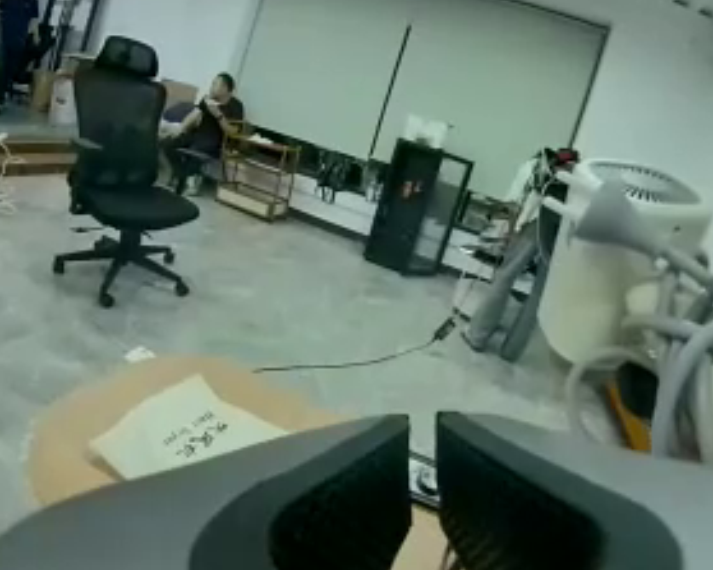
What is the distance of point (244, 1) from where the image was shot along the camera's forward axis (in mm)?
3436

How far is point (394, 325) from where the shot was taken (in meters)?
2.292

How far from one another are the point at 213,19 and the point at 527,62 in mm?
3375

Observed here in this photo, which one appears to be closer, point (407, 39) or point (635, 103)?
point (635, 103)

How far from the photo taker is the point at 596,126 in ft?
8.777

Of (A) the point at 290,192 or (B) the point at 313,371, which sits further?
(A) the point at 290,192

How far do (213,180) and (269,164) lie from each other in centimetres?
75.7

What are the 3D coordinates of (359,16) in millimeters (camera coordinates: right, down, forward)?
(-49, -2604, 3236)

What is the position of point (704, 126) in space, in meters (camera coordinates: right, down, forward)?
(2.929, -1.290, 2.289)

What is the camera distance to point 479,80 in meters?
3.036

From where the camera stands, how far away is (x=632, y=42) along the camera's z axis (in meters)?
2.334

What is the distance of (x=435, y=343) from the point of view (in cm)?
220.9

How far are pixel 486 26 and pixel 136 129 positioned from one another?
116.82 inches

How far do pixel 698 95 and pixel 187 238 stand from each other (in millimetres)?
4273

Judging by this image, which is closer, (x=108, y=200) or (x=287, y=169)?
(x=108, y=200)

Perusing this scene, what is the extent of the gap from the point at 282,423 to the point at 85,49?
6.738m

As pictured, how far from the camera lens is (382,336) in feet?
7.077

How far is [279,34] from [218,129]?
1219 mm

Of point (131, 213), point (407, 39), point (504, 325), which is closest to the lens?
point (131, 213)

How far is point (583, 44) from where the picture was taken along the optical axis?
2.619 meters

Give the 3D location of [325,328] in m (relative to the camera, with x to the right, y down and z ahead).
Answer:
(-0.165, 0.233, 2.082)

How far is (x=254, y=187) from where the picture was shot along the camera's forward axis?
3735mm

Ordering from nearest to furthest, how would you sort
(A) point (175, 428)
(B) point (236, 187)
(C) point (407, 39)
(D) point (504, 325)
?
(A) point (175, 428), (D) point (504, 325), (C) point (407, 39), (B) point (236, 187)
